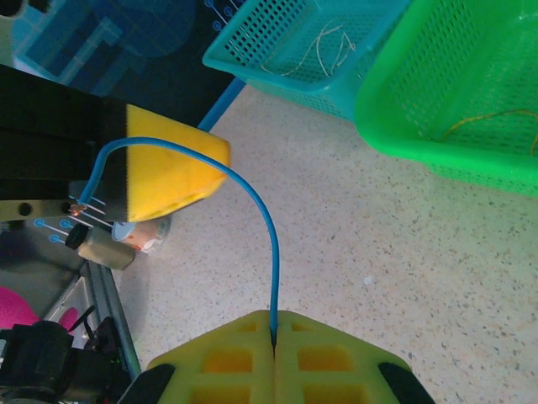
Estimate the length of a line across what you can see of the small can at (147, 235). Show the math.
True size ≈ 8.4 cm
Endpoints: (114, 240), (167, 233)
Size in the image = √((167 - 114)² + (240 - 233)²) = 53 px
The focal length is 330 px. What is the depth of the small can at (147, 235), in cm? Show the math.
Distance from the camera = focal length × true size / size in the image = 330 × 8.4 / 53 = 52.3 cm
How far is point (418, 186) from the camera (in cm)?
32.4
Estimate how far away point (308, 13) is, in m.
0.603
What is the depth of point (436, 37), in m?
0.310
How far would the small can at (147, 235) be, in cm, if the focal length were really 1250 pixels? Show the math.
Distance from the camera = focal length × true size / size in the image = 1250 × 8.4 / 53 = 198.1 cm
